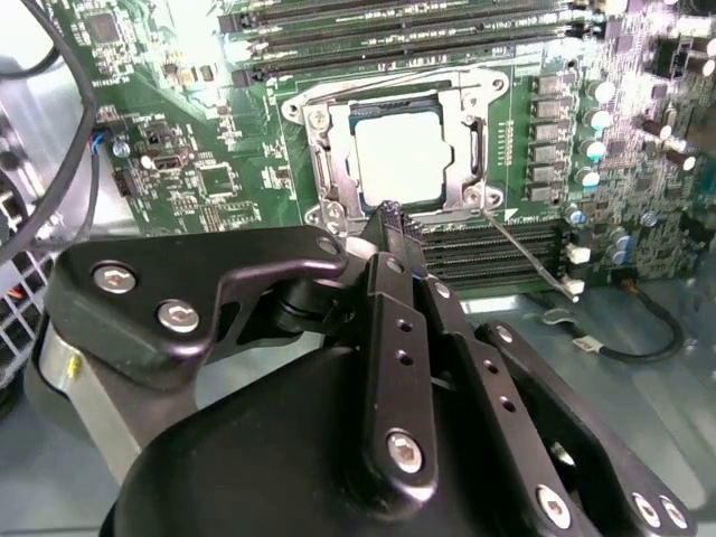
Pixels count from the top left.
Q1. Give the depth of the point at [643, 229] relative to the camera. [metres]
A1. 0.24 metres

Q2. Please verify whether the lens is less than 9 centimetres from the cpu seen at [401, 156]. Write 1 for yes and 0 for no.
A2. 0

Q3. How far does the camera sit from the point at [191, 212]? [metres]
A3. 0.23 metres

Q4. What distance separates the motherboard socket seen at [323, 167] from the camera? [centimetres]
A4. 21 centimetres

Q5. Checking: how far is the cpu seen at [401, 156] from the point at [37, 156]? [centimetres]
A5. 19 centimetres

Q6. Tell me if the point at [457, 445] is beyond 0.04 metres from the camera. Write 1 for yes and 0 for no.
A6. 1

